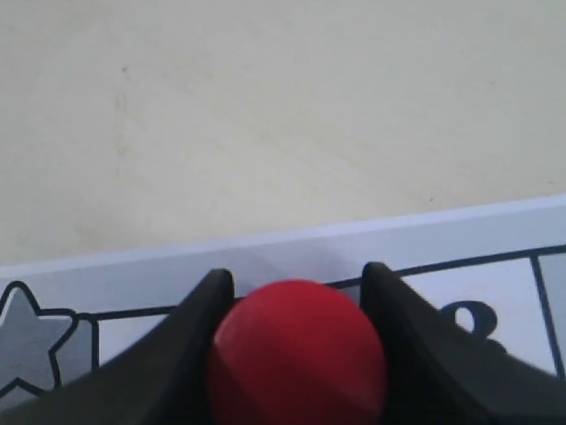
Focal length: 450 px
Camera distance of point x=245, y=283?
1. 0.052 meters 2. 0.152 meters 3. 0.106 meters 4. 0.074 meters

2. 0.152 meters

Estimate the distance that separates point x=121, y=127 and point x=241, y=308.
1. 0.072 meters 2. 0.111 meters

2. 0.111 meters

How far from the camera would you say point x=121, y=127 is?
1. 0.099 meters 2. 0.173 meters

2. 0.173 meters

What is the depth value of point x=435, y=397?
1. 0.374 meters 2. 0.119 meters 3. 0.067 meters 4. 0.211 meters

3. 0.067 meters

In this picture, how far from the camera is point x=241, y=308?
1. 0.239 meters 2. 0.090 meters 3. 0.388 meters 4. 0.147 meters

2. 0.090 meters

